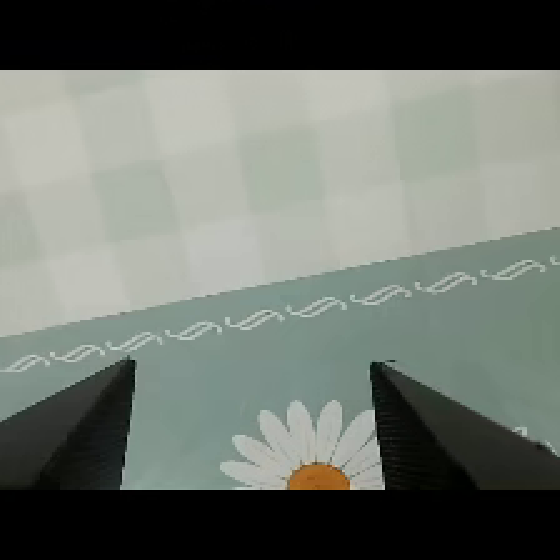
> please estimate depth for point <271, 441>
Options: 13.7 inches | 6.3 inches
13.7 inches
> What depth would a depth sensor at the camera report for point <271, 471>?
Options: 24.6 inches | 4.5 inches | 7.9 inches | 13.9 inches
13.9 inches
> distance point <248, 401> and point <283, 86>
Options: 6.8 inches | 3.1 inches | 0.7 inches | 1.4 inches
6.8 inches
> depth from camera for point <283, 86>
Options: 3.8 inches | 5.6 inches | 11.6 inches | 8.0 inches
11.6 inches
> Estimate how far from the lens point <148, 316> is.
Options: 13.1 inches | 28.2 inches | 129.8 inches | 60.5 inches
13.1 inches
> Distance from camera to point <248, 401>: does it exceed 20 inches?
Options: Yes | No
No
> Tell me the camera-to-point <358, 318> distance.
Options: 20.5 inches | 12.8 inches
12.8 inches
